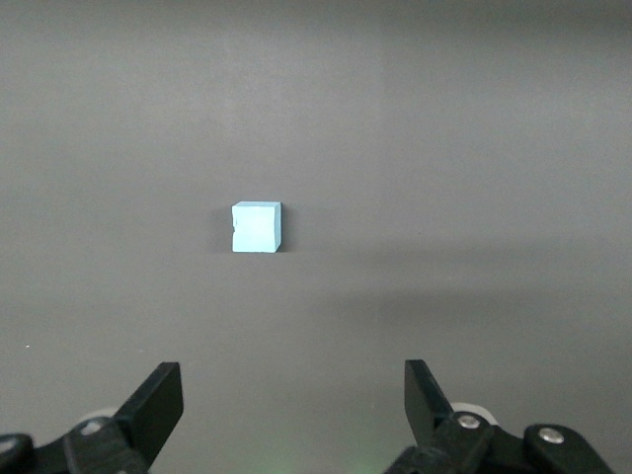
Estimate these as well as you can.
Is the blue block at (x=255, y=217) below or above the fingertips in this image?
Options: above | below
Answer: above
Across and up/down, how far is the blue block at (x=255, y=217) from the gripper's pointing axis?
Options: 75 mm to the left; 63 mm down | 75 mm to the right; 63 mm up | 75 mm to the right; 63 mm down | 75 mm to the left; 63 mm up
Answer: 75 mm to the left; 63 mm up
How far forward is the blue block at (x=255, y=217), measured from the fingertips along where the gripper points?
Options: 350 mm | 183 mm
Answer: 350 mm
